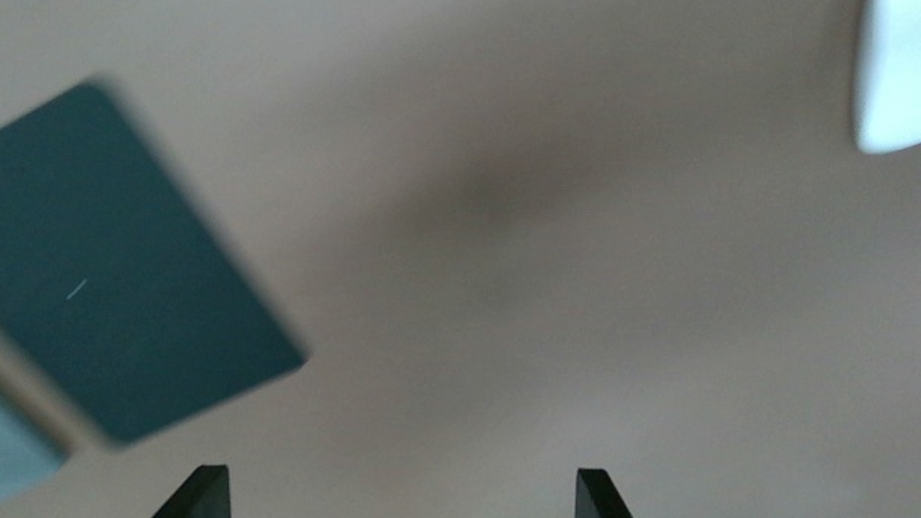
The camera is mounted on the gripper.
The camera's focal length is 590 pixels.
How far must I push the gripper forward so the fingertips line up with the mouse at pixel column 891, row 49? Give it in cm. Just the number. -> 16.2
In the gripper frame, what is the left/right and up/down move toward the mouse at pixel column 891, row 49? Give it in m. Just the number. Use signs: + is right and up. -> [+0.251, +0.161]
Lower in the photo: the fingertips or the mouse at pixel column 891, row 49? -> the fingertips
